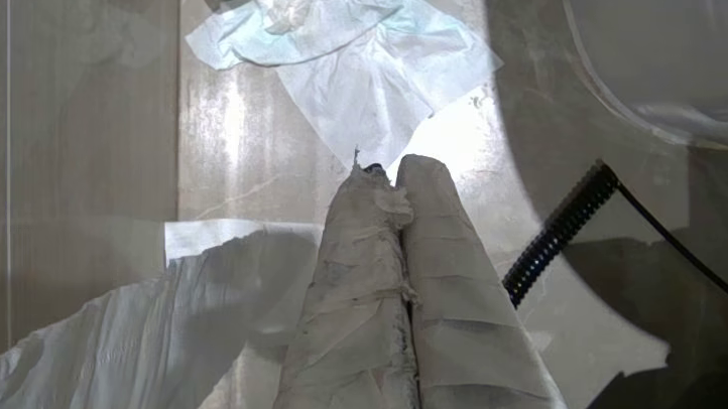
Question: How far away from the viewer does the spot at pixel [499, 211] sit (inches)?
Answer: 25.1 inches

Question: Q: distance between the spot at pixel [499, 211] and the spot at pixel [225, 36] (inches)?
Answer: 11.9 inches

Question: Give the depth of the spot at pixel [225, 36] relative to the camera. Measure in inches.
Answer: 23.8 inches

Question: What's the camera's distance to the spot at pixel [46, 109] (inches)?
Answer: 14.9 inches

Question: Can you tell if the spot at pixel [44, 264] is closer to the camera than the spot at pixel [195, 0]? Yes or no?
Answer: yes

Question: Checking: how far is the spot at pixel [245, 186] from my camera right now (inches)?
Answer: 24.2 inches

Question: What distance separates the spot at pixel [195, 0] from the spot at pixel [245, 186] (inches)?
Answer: 6.9 inches

